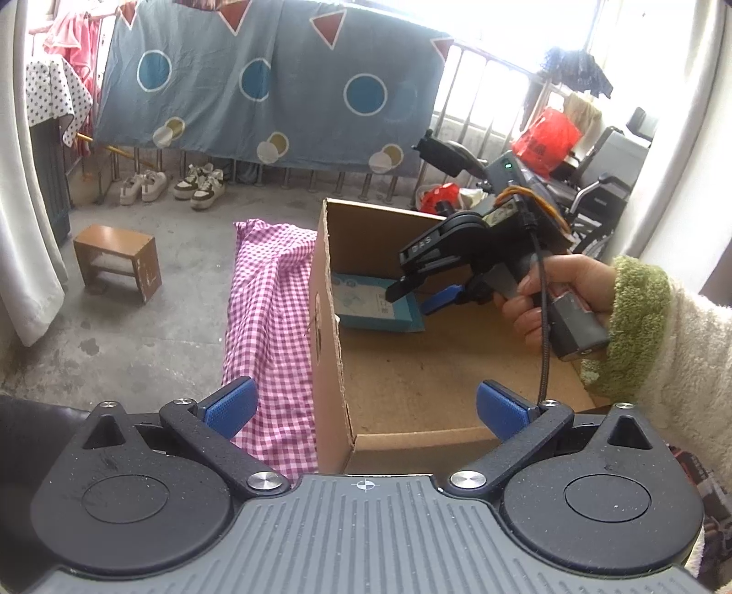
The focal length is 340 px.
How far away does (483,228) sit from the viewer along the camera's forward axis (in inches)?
9.74

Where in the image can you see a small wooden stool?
[116,240]

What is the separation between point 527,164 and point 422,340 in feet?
4.044

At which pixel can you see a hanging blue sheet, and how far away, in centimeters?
[275, 92], 130.8 centimeters

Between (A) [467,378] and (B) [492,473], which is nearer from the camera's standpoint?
(B) [492,473]

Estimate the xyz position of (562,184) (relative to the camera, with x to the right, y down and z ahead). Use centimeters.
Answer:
(82.4, -48.9, 122.0)

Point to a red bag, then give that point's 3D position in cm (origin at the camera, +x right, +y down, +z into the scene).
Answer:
[545, 142], at (74.2, -66.0, 117.8)

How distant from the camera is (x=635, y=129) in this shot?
1146 millimetres

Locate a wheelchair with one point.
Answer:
(595, 192)

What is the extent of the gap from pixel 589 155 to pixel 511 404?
5.970 ft

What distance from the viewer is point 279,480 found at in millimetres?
61

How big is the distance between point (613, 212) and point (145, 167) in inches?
85.73

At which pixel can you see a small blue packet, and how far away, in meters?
(366,306), 0.371 meters

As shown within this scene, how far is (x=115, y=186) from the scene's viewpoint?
1328mm

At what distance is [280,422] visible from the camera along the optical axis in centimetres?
26.8

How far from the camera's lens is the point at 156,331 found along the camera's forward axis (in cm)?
82.5

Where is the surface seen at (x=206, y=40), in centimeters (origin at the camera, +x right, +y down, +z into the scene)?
(-71.3, -115.9, 106.7)

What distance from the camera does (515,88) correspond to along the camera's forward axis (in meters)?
1.446

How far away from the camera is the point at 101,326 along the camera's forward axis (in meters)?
0.770

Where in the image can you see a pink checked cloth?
(270,311)

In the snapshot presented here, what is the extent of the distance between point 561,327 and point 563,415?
0.485ft

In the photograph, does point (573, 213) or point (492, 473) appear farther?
point (573, 213)

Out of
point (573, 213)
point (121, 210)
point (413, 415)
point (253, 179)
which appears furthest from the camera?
point (253, 179)
